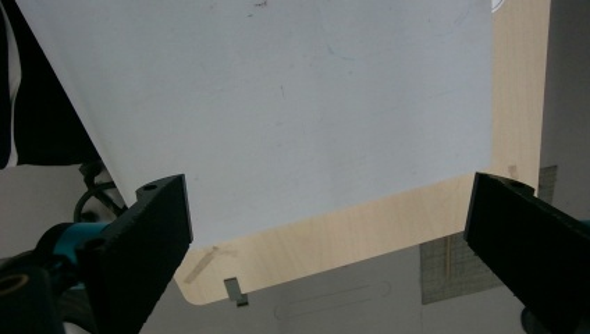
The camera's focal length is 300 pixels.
distance camera point (x=252, y=134)
Give it in centimeters. 38.2 cm
Would you say point (x=194, y=91) or point (x=427, y=160) is farther from the camera? Point (x=427, y=160)
How far from point (x=149, y=95) is point (x=252, y=134)? Give it in centimeters. 12.7 cm
From where this photo was taken, how far away is point (x=149, y=95)? Give it in centimeters. 35.0 cm
What distance separates point (x=401, y=36) from the camera? Give it in centimeters. 35.9 cm
Please tell me the depth of point (x=477, y=29) as seen from the camera. Give it in centimeters. 36.8 cm
Say the depth of point (x=557, y=116). Give it in centimeters. 120.6 cm
